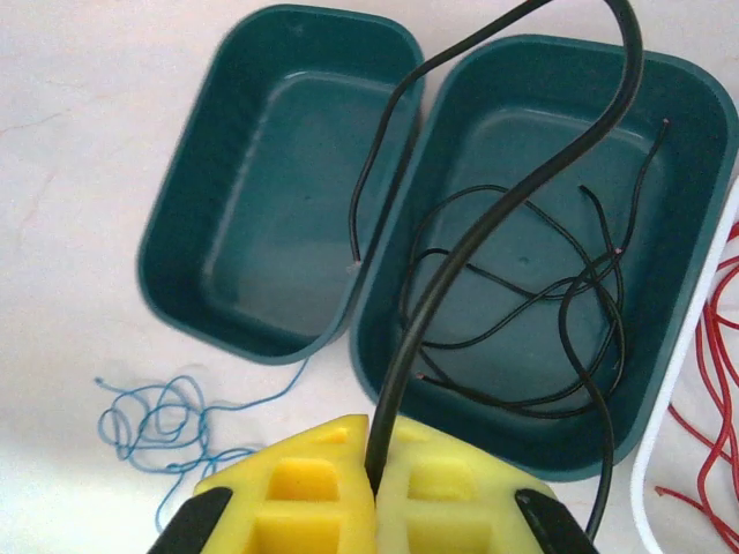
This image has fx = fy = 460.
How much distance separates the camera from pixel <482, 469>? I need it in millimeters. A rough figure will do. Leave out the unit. 69
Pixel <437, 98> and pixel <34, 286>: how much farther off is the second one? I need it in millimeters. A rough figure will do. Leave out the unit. 149
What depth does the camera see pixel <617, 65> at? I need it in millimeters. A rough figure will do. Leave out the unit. 264
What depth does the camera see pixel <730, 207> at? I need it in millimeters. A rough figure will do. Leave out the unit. 230
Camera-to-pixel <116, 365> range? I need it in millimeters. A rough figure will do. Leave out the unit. 390
